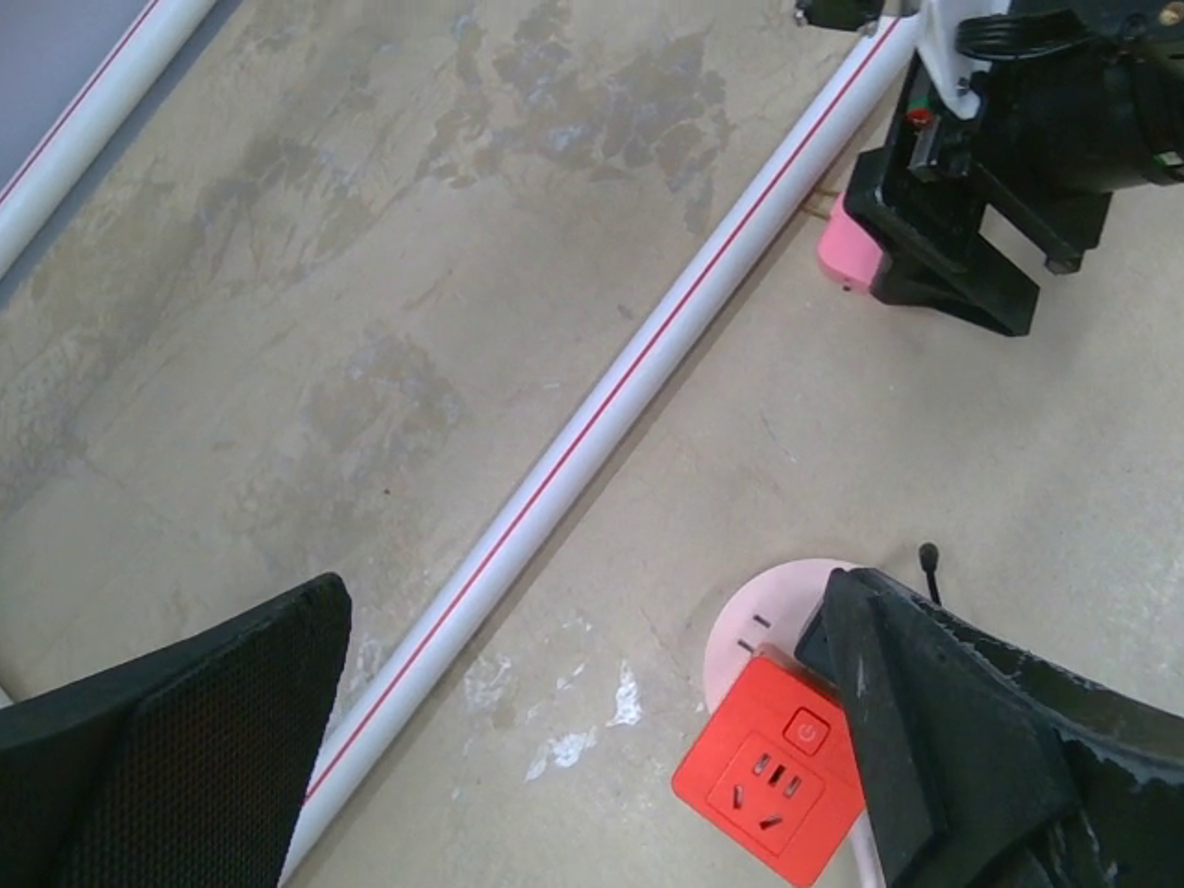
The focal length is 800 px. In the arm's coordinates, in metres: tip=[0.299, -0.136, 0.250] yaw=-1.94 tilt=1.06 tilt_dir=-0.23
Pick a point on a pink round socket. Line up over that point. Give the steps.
Pink round socket: at (779, 596)
Where the gripper would land: (729, 601)
Error right in the picture ≈ 0.023 m
Error up in the picture ≈ 0.002 m
Picture right, in the arm's axes = (cos(yaw), sin(yaw)) = (cos(-1.94), sin(-1.94)) = (-0.361, -0.933)
Picture up, in the arm's axes = (-sin(yaw), cos(yaw)) = (0.933, -0.361)
Move = error right × picture right + error up × picture up = 0.023 × (-0.361, -0.933) + 0.002 × (0.933, -0.361) = (-0.006, -0.022) m
Goal = tip + move = (0.299, -0.136) + (-0.006, -0.022) = (0.293, -0.158) m
Distance to move = √((-0.006)² + (-0.022)²) = 0.023 m
Lined up to begin with (within 0.02 m)? 0.023 ≥ 0.02, so no
